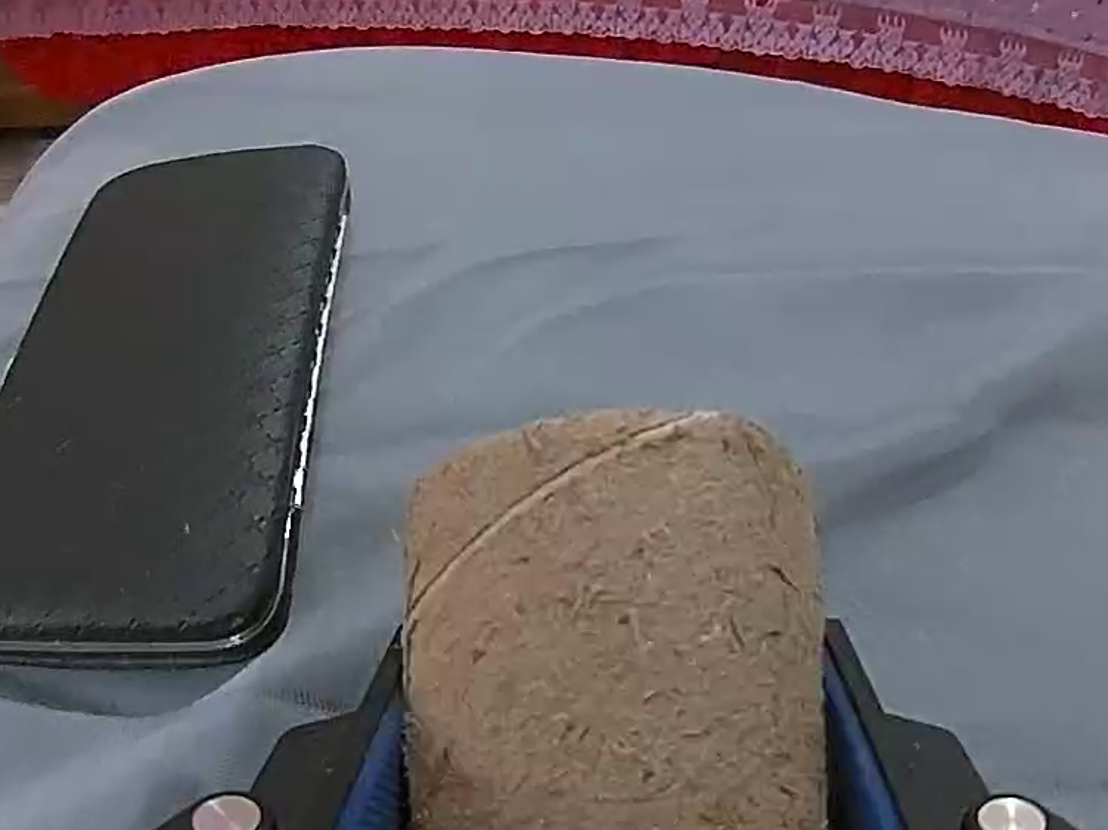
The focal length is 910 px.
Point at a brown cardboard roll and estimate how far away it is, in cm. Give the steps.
Location: (611, 580)
Opposite edges: (405, 662), (820, 652)
Span in the image = √((820 - 405)² + (662 - 652)²) = 415 px
True span ≈ 4.6 cm
Depth = focal length · true span / span in the image = 910 · 4.6 / 415 = 10.1 cm
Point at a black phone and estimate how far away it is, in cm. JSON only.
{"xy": [127, 506], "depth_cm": 15.9}
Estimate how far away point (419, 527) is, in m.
0.106
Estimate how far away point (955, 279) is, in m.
0.216
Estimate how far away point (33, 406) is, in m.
0.175
